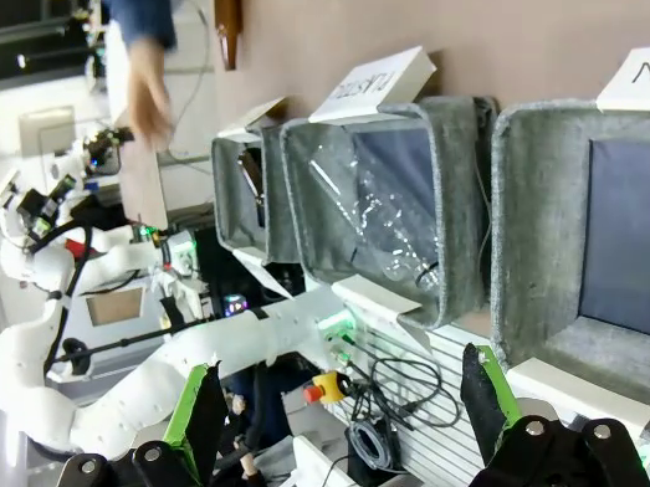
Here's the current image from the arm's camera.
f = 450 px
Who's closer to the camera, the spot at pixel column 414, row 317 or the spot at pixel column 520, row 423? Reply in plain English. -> In this photo, of the spot at pixel column 414, row 317 and the spot at pixel column 520, row 423, the one closer to the camera is the spot at pixel column 520, row 423.
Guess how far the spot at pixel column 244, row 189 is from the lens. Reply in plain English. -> The distance from the camera to the spot at pixel column 244, row 189 is 908 millimeters.
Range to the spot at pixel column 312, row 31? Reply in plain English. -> The distance from the camera to the spot at pixel column 312, row 31 comes out to 648 millimeters.
